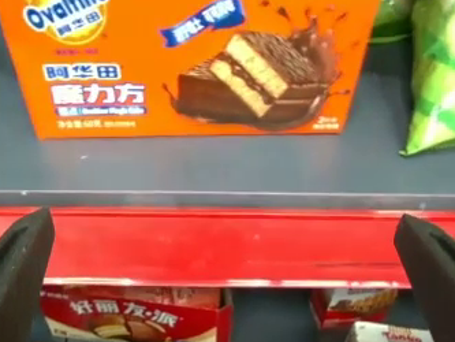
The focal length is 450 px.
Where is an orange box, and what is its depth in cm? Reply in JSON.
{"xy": [200, 63], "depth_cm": 22.9}
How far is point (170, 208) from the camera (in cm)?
22.6
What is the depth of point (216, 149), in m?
0.254
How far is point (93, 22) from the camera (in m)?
0.213
